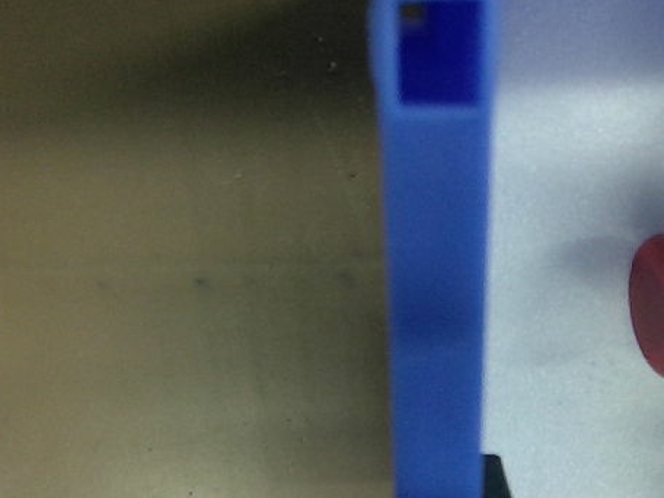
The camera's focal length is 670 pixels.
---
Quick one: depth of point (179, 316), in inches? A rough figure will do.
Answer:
11in.
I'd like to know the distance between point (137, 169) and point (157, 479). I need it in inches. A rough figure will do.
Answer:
6in.
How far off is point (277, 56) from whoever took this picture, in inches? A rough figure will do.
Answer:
10in.
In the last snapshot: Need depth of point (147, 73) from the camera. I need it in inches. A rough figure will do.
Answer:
10in.
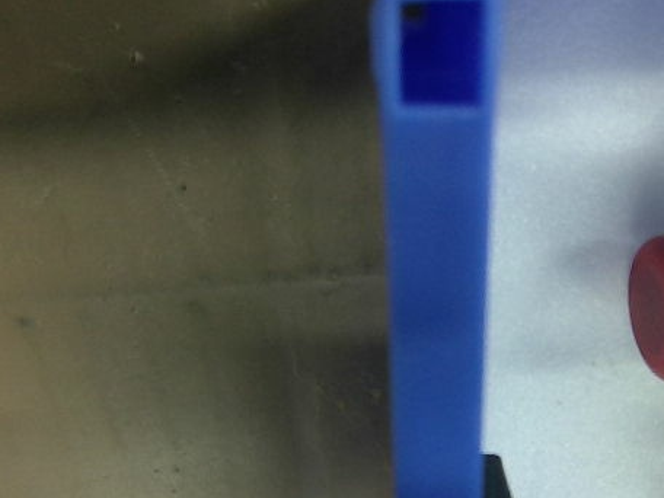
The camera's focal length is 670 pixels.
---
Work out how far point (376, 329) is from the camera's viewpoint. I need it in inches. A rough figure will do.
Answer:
9in.
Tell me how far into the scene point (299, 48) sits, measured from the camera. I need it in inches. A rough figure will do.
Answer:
8in.
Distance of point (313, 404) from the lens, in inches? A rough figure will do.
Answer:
10in.
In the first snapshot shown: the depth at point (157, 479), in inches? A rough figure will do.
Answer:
13in.
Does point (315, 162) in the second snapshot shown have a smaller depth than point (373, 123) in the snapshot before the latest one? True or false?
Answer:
True.
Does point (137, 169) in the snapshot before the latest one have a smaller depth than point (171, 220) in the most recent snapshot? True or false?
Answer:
False.
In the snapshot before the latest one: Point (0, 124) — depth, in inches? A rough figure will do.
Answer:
10in.
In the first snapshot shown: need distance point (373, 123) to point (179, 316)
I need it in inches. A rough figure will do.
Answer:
4in.
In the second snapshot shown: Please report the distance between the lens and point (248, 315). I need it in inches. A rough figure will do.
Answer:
9in.
